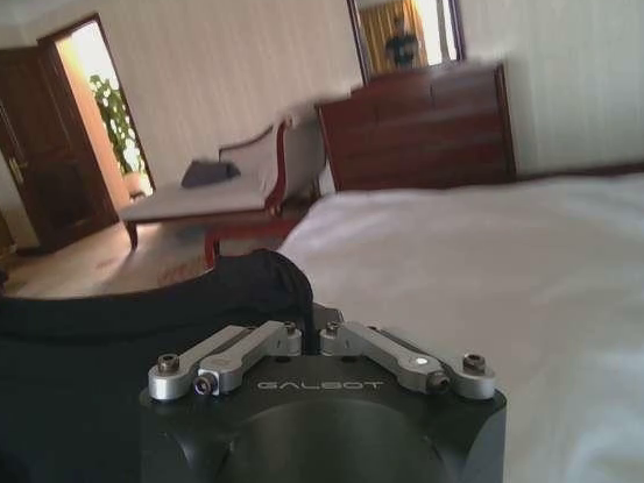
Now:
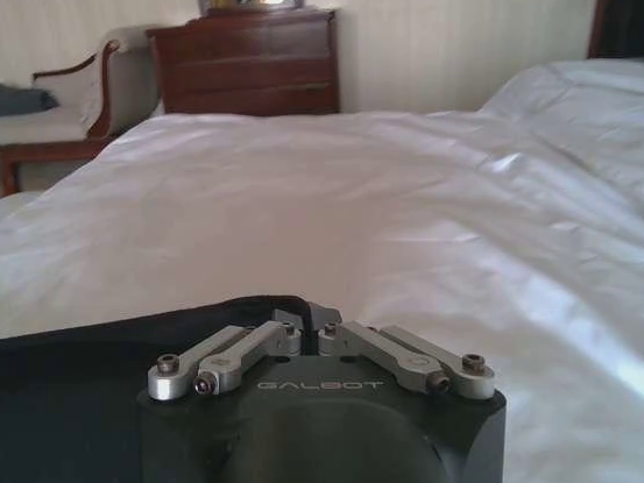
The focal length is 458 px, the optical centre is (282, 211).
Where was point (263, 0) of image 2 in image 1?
[423, 58]
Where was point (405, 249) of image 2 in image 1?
[617, 372]
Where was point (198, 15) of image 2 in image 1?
[361, 85]
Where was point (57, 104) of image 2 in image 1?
[239, 173]
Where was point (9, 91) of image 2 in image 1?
[202, 166]
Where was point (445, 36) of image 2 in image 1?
[641, 68]
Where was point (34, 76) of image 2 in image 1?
[220, 150]
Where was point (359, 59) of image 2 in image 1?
[532, 105]
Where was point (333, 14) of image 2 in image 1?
[500, 67]
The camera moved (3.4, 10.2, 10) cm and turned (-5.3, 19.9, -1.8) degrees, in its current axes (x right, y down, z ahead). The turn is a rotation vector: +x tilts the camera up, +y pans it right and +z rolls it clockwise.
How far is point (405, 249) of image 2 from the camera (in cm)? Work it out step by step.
Same point in image 1: (617, 372)
Lens distortion: small
Corrected for the turn = (617, 372) rotated by (5.3, -19.9, 1.8) degrees = (407, 311)
Disparity in y = 311 − 249 = 62 px
Pixels from centre = 311 − 211 = 100 px
Depth = (focal length × move down − pixels from centre × move ahead) ÷ disparity = (458 × 10.2 − 100 × 10) ÷ 62 = (4671.6 − 1000) ÷ 62 = 3671.6 ÷ 62 = 59.2 cm
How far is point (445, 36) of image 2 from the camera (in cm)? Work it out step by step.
Same point in image 1: (641, 68)
Lens distortion: small
Corrected for the turn = (641, 68) rotated by (5.3, -19.9, 1.8) degrees = (443, 57)
Disparity in y = 57 − 36 = 21 px
Pixels from centre = 57 − 211 = -154 px
Depth = (focal length × move down − pixels from centre × move ahead) ÷ disparity = (458 × 10.2 − (-154) × 10) ÷ 21 = (4671.6 − (-1540)) ÷ 21 = 6211.6 ÷ 21 = 295.8 cm
